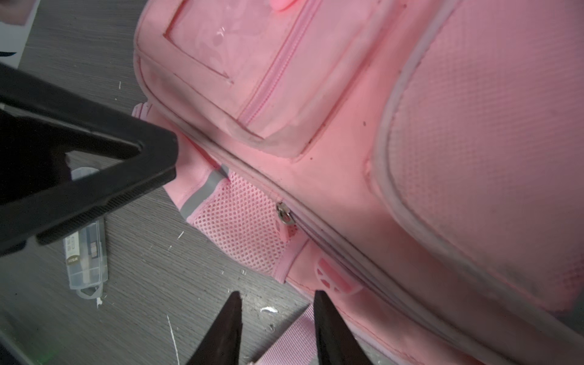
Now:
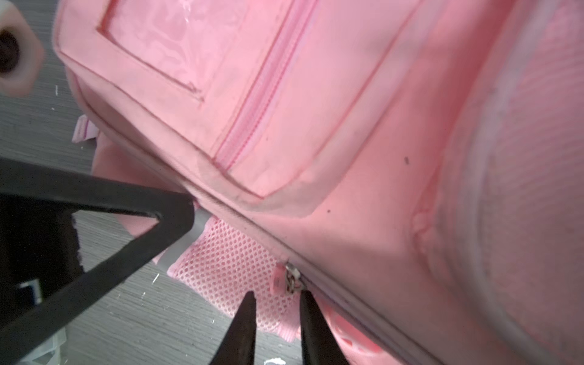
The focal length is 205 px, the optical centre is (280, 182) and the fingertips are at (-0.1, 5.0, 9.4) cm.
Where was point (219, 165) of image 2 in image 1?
[240, 123]
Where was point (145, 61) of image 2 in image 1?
[195, 58]
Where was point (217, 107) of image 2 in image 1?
[242, 87]
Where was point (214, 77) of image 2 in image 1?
[242, 68]
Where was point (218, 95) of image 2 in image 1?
[243, 79]
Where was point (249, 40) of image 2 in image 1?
[267, 44]
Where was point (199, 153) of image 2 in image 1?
[227, 116]
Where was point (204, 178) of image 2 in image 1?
[229, 130]
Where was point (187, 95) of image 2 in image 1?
[222, 80]
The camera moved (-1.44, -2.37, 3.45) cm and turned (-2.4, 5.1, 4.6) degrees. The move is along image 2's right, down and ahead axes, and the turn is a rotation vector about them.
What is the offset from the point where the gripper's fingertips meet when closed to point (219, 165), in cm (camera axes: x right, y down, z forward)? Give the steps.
In image 1: (240, 123)
Lens distortion: small, but non-square pixels can throw off triangulation
Depth by eye ~ 8.2 cm
Right of the camera = (x - centre x) * depth / focal length = (219 - 280) * 8.2 / 205 = -2.4 cm
Down from the camera = (y - centre y) * depth / focal length = (165 - 182) * 8.2 / 205 = -0.7 cm
Offset = (right, down, depth) - fingertips = (-2.4, -0.7, 8.2) - (-0.1, 5.0, 9.4) = (-2.3, -5.7, -1.2) cm
Would closing now pinch that exact spot? no
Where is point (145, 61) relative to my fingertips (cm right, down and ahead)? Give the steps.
In image 1: (195, 58)
Lens distortion: small
Corrected for the turn = (195, 58) rotated by (2.4, -5.1, -4.6) degrees = (159, 49)
Parallax in x = 159 - 145 = 14 px
Pixels from centre = 159 - 280 = -121 px
Depth = (focal length * move right - pixels from centre * move ahead) / parallax = (205 * (-1.44) - (-121) * 3.45) / 14 = (-295.2 - (-417.45)) / 14 = 122.25 / 14 = 8.7 cm
Right of the camera ~ -5.8 cm
Down from the camera ~ -4.8 cm
Offset = (right, down, depth) - fingertips = (-5.8, -4.8, 8.7) - (-0.1, 5.0, 9.4) = (-5.7, -9.8, -0.7) cm
Would closing now pinch that exact spot? no
